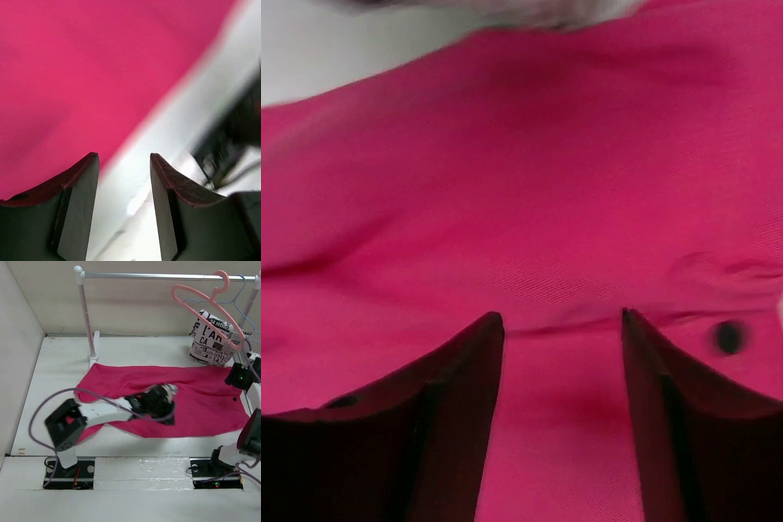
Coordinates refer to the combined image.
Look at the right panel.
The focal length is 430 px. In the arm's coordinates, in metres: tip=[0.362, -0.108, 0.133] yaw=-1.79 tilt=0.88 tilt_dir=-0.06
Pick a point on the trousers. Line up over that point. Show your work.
Trousers: pixel (553, 163)
Going straight down, the gripper lands at: (602, 296)
Error right in the image ≈ -0.026 m
Error up in the image ≈ 0.077 m
Image right, in the arm's axes = (cos(yaw), sin(yaw)) = (cos(-1.79), sin(-1.79)) = (-0.217, -0.976)
Image up, in the arm's axes = (-sin(yaw), cos(yaw)) = (0.976, -0.217)
Move = error right × image right + error up × image up = -0.026 × (-0.217, -0.976) + 0.077 × (0.976, -0.217) = (0.081, 0.009) m
Target = tip + move = (0.362, -0.108) + (0.081, 0.009) = (0.443, -0.099) m
Length of the move = √(0.081² + 0.009²) = 0.081 m
Lined up already (within 0.02 m)? 0.081 ≥ 0.02, so no
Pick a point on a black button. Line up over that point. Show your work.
Black button: pixel (727, 337)
Going straight down, the gripper lands at: (602, 296)
Error right in the image ≈ 0.072 m
Error up in the image ≈ -0.025 m
Image right, in the arm's axes = (cos(yaw), sin(yaw)) = (cos(-1.79), sin(-1.79)) = (-0.217, -0.976)
Image up, in the arm's axes = (-sin(yaw), cos(yaw)) = (0.976, -0.217)
Move = error right × image right + error up × image up = 0.072 × (-0.217, -0.976) + (-0.025) × (0.976, -0.217) = (-0.040, -0.065) m
Target = tip + move = (0.362, -0.108) + (-0.040, -0.065) = (0.322, -0.173) m
Length of the move = √((-0.040)² + (-0.065)²) = 0.076 m
Lined up already (within 0.02 m)? 0.076 ≥ 0.02, so no
